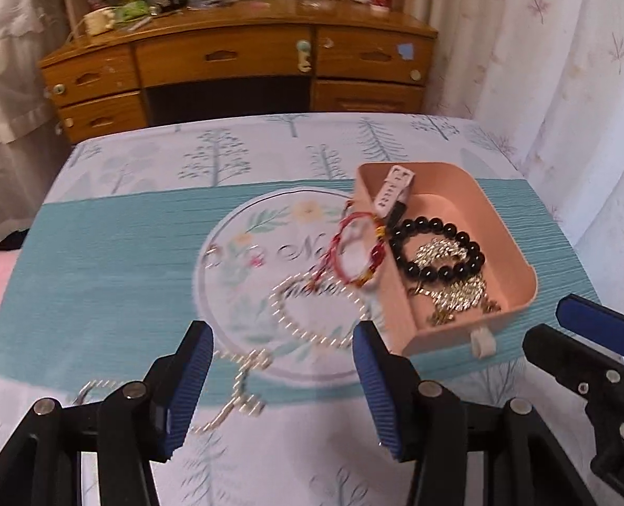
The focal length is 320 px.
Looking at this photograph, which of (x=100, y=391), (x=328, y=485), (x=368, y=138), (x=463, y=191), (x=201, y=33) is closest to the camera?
(x=328, y=485)

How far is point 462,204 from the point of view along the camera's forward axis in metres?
0.325

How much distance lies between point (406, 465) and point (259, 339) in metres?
0.145

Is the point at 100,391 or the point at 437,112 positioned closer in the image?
the point at 100,391

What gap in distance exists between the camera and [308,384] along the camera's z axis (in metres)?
0.217

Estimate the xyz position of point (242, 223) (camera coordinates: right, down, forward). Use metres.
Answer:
(-0.067, -0.029, 0.307)

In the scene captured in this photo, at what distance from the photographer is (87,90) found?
700mm

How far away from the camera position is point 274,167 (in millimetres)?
361

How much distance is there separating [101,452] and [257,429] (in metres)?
0.164

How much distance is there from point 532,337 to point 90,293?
0.327 meters

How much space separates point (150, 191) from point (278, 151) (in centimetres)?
16.1

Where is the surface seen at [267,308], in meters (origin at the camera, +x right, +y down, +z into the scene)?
(-0.035, 0.044, 0.253)

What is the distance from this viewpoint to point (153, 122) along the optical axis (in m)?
0.844

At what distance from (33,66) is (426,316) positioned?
1251 mm

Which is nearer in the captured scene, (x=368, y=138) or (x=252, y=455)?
(x=252, y=455)

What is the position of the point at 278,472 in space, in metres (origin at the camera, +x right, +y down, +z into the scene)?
(-0.019, 0.145, 0.177)

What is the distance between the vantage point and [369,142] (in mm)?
405

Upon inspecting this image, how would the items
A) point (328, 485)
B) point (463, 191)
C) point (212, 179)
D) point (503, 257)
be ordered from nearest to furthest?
point (328, 485)
point (503, 257)
point (463, 191)
point (212, 179)

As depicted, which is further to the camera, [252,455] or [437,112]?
[437,112]

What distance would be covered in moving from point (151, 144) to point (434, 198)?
1.221 feet

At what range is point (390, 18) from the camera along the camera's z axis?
74.7 centimetres

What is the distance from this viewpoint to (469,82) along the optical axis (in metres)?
0.673

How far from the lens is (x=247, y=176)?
349 mm
